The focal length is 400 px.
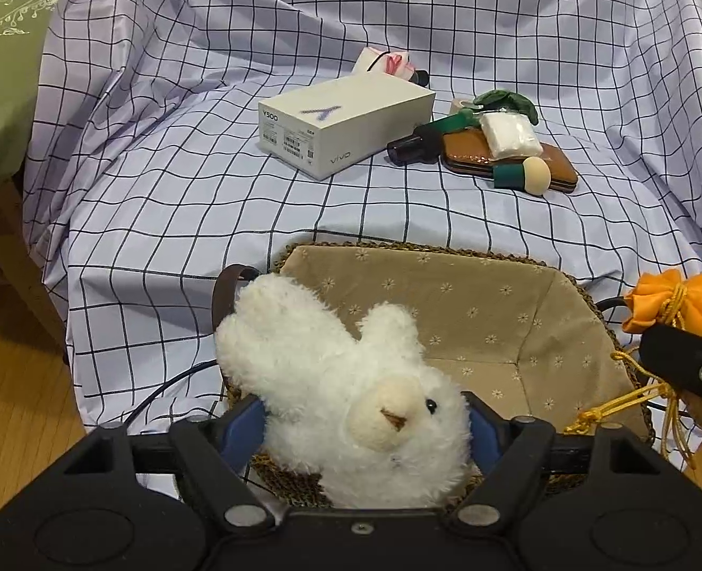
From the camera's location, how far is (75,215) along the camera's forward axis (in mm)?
331

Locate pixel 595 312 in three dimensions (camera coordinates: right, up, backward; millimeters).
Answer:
(180, -18, -253)

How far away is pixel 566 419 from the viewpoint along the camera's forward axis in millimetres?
246

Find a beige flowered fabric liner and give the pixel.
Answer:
[467, 300]

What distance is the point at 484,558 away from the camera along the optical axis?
4.7 cm

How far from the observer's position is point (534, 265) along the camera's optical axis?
0.967 ft

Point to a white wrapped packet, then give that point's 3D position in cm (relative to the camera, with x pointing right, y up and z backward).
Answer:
[512,133], at (15.9, 15.4, -35.3)

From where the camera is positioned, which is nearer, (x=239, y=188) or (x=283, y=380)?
(x=283, y=380)

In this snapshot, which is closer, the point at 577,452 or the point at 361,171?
the point at 577,452

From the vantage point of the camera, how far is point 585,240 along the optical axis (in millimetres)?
321

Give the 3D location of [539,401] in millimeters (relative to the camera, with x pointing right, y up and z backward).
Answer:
(149, -91, -279)

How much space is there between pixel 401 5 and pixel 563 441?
0.596 metres

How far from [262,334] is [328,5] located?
546 mm

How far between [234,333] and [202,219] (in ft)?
0.690

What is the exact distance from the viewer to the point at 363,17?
19.53 inches

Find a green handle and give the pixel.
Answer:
(525, 176)

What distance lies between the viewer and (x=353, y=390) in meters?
0.116

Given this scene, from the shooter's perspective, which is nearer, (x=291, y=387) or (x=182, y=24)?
(x=291, y=387)

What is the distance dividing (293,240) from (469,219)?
0.143 m

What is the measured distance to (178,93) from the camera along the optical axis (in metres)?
0.459

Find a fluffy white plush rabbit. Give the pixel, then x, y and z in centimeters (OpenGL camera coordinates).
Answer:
(350,385), at (0.0, -3.0, -11.7)
